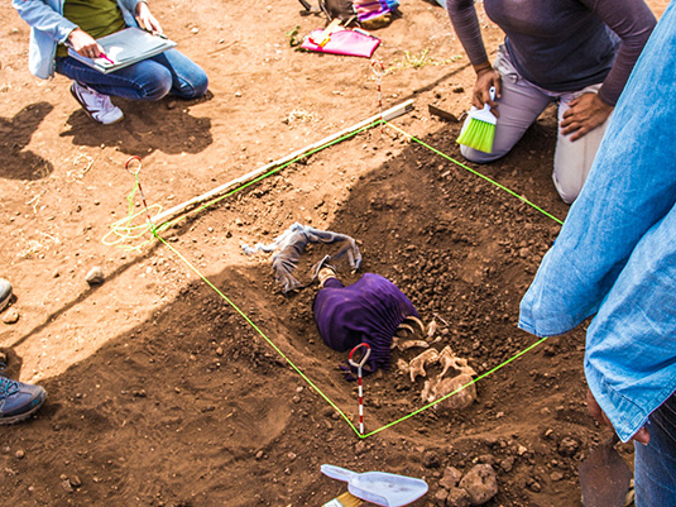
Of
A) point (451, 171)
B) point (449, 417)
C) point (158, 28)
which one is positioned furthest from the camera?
point (158, 28)

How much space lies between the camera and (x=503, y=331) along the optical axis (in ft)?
10.6

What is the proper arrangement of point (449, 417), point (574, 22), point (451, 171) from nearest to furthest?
point (449, 417) < point (574, 22) < point (451, 171)

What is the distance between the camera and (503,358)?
3.12 metres

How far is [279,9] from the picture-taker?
587 centimetres

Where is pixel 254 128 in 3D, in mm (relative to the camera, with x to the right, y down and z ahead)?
(-552, -834, 4614)

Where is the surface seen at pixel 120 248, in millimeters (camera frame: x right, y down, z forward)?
(-1174, -26, 3770)

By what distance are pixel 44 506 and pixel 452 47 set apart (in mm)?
4034

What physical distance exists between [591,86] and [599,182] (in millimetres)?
2793

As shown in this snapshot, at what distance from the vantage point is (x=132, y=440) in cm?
283

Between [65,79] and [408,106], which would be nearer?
[408,106]

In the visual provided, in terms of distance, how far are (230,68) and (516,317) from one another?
10.3 feet

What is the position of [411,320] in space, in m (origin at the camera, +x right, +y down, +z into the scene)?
(0.36, 0.33, 3.31)

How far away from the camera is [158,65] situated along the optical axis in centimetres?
472

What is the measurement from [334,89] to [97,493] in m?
3.15

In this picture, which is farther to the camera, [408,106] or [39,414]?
[408,106]

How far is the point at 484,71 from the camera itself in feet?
13.2

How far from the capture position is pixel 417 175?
13.3 feet

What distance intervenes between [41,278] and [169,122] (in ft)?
5.04

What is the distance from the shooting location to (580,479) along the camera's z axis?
7.65ft

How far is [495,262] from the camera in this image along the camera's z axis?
3476 mm

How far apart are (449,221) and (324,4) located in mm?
2756
